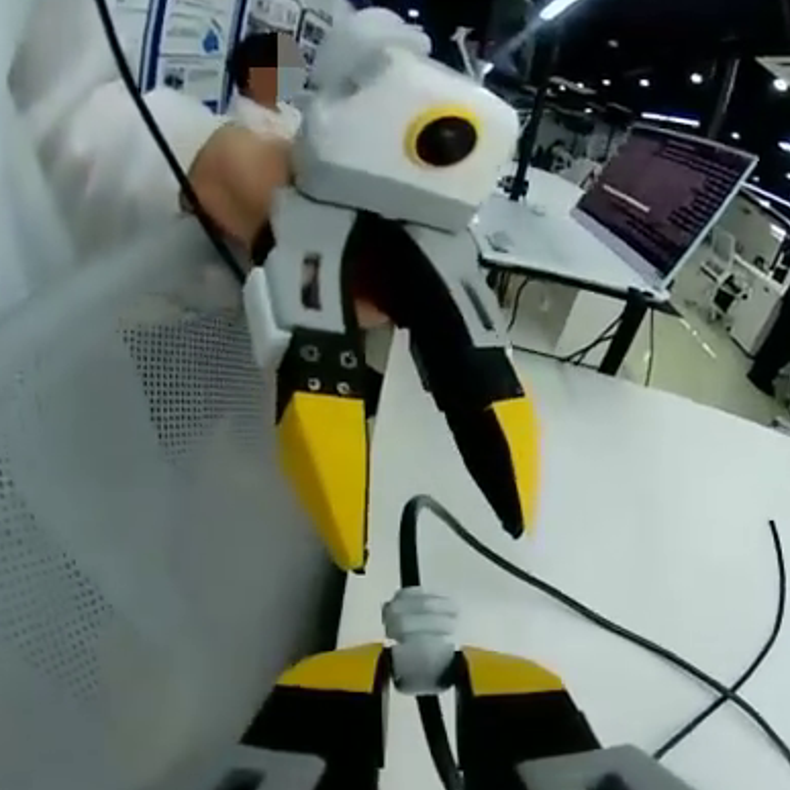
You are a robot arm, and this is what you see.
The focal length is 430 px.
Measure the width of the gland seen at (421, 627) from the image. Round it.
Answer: About 2cm
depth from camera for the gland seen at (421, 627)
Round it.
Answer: About 12cm
